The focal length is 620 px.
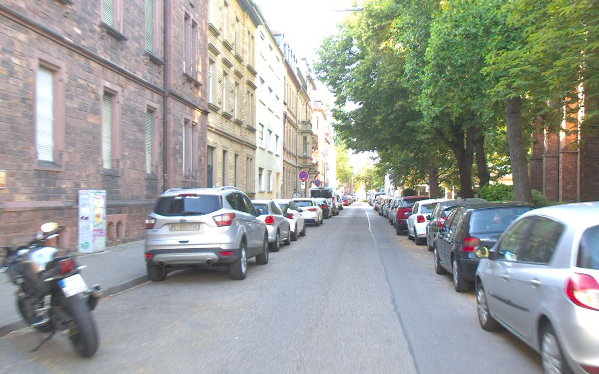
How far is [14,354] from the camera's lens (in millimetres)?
6222

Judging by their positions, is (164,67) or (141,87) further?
(164,67)

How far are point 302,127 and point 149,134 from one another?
47470mm

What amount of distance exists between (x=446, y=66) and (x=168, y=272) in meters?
10.5

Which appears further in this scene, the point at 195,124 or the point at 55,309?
the point at 195,124

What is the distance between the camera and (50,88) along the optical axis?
13.8 meters

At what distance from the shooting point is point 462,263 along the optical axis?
10449mm

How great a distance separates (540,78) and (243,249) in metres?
8.41

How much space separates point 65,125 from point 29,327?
7.59m

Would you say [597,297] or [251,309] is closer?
[597,297]

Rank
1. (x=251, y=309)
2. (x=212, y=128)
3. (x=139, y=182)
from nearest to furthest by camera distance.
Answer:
(x=251, y=309), (x=139, y=182), (x=212, y=128)

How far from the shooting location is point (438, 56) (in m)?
18.0

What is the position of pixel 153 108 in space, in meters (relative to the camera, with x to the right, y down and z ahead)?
(-4.66, -2.40, 20.12)

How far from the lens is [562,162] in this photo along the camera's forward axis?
5202cm

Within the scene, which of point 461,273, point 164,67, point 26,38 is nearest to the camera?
point 461,273

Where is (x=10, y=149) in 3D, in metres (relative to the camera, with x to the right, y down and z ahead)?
(-5.46, -0.68, 11.91)

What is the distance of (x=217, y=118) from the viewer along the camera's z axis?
2833cm

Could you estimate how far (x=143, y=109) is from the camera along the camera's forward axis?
62.2ft

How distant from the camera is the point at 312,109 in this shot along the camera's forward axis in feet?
263

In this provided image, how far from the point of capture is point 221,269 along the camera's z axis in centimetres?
1162

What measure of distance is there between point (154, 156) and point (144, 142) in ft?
4.54

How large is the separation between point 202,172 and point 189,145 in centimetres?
193

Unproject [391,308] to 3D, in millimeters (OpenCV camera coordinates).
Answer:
(1317, 1658, 8895)
